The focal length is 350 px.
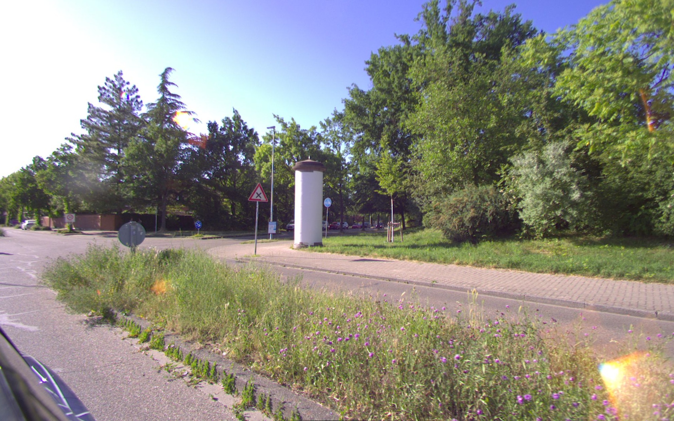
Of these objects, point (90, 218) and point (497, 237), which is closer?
point (497, 237)

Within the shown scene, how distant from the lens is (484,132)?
20446mm

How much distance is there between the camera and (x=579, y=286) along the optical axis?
7.90 meters

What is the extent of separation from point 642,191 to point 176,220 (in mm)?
51388

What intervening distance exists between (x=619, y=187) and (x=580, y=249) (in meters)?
2.20

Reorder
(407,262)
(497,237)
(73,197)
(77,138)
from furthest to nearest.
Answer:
(77,138), (73,197), (497,237), (407,262)

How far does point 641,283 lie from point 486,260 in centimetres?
372

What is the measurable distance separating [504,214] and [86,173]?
140 ft

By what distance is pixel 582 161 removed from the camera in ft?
45.6

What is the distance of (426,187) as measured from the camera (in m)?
23.2

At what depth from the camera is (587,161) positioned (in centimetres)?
1432

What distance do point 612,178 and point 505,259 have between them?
4299 mm

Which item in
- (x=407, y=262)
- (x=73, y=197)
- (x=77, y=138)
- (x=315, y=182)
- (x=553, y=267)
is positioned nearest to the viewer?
(x=553, y=267)

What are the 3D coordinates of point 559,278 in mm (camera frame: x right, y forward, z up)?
(5742, 8844, -1689)

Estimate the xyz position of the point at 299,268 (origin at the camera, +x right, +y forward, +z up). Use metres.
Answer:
(-1.04, 11.43, -1.88)

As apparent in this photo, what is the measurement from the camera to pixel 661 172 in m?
10.1

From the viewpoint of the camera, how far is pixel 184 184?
38306 millimetres

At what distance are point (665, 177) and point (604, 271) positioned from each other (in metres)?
3.62

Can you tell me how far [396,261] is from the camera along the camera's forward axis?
12363mm

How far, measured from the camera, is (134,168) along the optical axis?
34608 mm

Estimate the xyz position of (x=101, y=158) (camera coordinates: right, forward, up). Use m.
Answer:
(-24.38, 37.05, 5.24)

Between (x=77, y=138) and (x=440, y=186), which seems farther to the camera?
(x=77, y=138)

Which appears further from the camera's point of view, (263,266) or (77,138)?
(77,138)
